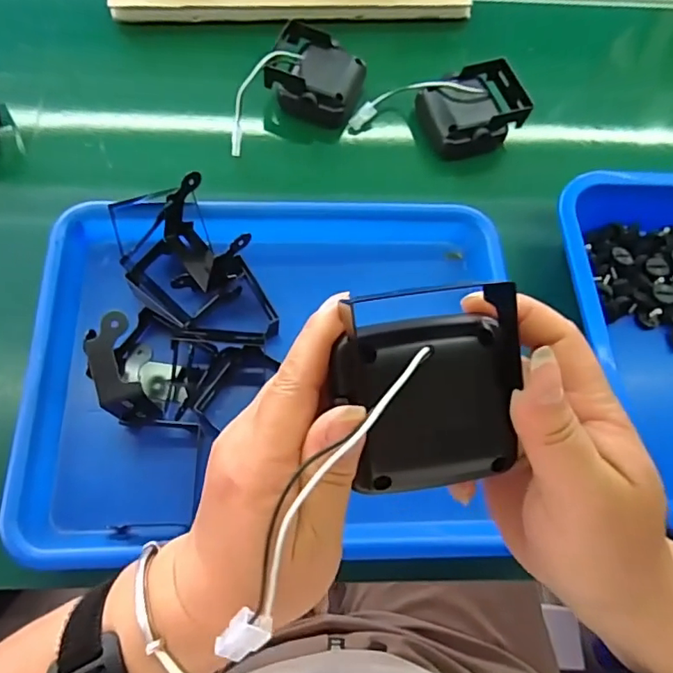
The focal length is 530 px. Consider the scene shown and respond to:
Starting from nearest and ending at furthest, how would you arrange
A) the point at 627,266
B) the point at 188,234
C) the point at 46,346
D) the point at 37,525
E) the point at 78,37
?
1. the point at 37,525
2. the point at 46,346
3. the point at 188,234
4. the point at 627,266
5. the point at 78,37

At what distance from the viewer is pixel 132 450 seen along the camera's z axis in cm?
33.7

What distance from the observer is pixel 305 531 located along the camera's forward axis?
188 mm

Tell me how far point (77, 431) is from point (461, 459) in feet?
0.811

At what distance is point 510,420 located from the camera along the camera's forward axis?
205mm

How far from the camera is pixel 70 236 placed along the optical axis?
36.7 cm

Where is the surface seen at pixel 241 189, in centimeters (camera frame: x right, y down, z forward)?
(-8.8, -13.5, 47.5)

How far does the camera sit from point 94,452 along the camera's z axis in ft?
1.083

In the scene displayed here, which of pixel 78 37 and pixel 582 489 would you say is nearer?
pixel 582 489

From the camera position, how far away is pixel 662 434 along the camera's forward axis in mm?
412

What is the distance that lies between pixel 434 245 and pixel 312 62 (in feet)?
0.667

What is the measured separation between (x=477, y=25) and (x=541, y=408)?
120.7 centimetres

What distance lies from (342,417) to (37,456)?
0.233 m

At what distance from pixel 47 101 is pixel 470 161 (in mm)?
389

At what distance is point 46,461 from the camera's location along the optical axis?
318 millimetres

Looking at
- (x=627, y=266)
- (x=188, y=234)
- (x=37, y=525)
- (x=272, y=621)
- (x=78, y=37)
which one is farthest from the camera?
(x=78, y=37)

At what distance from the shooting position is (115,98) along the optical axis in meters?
0.464

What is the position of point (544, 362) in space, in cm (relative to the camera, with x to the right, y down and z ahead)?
(7.3, 0.9, 19.6)

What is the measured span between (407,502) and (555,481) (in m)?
0.087

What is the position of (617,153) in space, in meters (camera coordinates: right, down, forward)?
(0.266, -0.175, 0.525)

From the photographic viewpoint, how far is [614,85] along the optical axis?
43.71 inches

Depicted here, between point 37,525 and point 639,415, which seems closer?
point 37,525

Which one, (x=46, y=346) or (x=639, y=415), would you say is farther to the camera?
(x=639, y=415)
